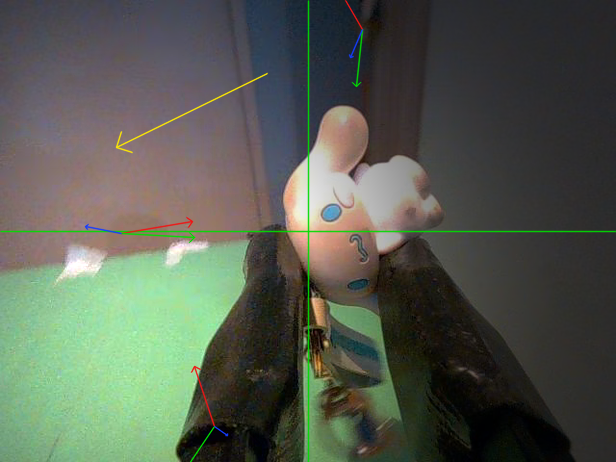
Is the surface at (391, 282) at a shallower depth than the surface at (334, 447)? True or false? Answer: True.
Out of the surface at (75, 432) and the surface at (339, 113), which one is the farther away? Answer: surface at (75, 432)
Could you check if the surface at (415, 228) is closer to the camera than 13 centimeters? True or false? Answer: True.
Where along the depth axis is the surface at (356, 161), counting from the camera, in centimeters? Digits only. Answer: 8.8
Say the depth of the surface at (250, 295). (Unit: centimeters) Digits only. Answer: 7.0
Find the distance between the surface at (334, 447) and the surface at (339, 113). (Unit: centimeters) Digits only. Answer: 22.0
